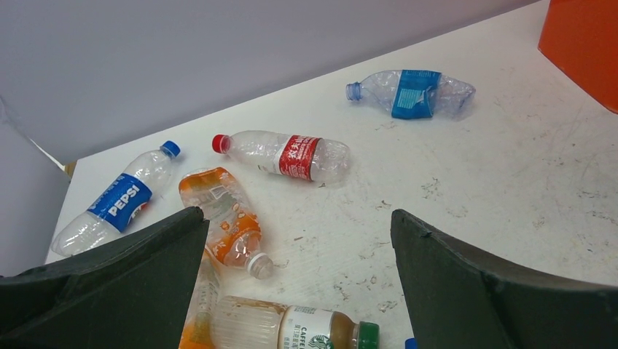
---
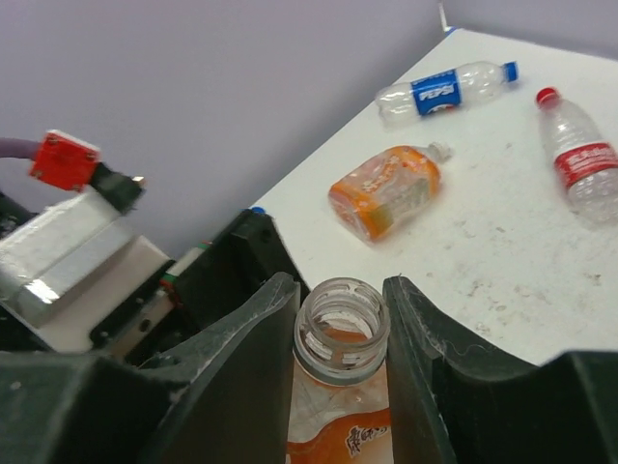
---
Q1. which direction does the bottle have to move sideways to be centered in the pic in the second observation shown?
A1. left

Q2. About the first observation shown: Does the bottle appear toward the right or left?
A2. left

